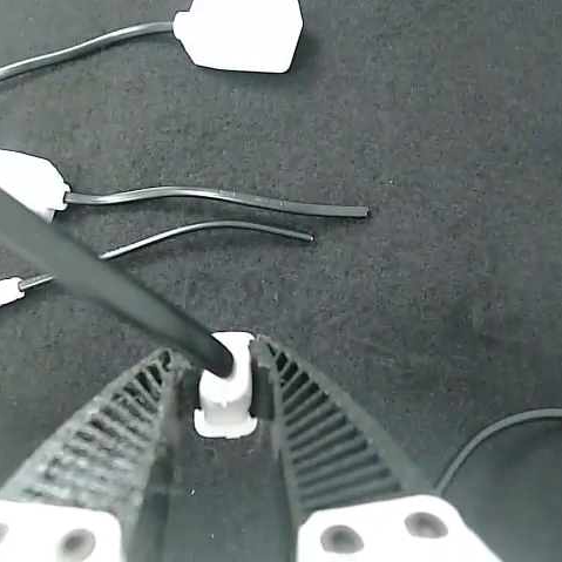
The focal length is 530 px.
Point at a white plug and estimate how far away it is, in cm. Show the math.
Location: (227, 410)
Endpoints: (198, 384), (251, 384)
Size in the image = 251 - 198 = 53 px
Real size ≈ 1.2 cm
Depth = focal length · real size / size in the image = 530 · 1.2 / 53 = 12.0 cm
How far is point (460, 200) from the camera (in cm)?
20.6
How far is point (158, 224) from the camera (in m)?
0.225
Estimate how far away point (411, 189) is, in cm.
21.0
